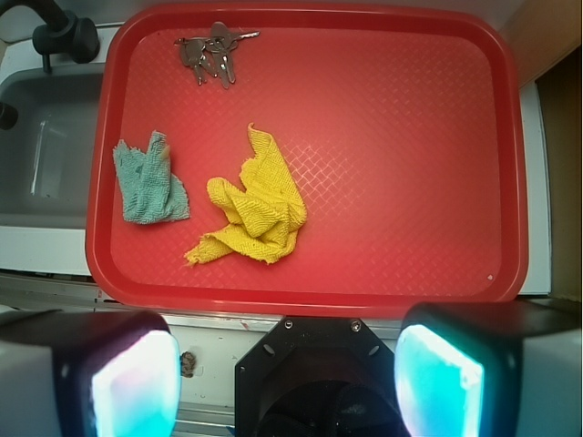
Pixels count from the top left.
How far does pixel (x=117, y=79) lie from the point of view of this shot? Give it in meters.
Looks like 0.310 m.
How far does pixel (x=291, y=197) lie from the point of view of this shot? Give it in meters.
Looks like 0.286 m.
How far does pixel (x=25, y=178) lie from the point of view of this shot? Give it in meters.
Looks like 0.332 m.
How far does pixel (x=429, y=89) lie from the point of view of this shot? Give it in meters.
Looks like 0.306 m.
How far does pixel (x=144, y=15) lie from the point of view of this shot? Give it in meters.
Looks like 0.309 m.
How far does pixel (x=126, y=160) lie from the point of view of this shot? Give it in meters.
Looks like 0.302 m.
